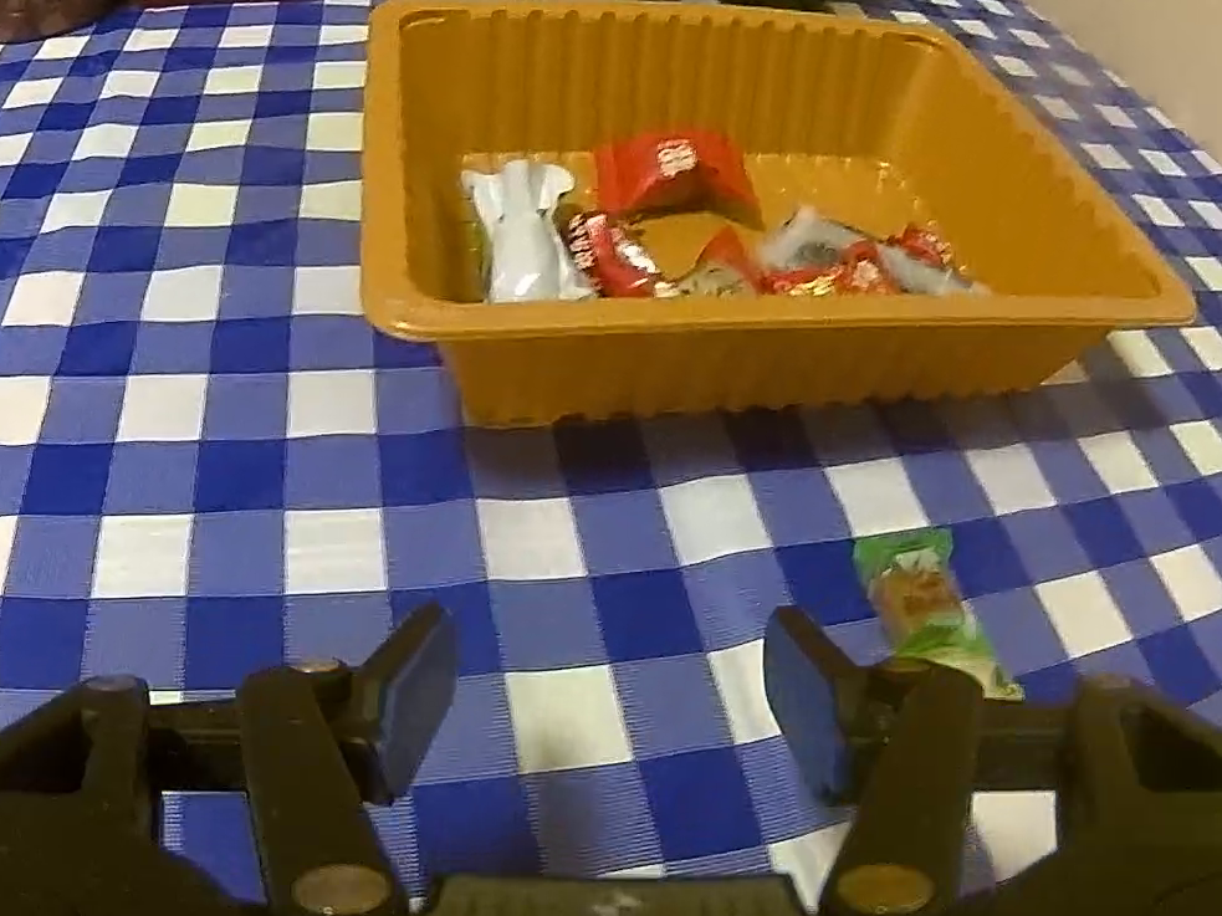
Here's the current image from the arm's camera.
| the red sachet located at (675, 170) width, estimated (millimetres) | 32 |
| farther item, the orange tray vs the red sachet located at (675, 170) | orange tray |
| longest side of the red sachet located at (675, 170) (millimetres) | 61 |
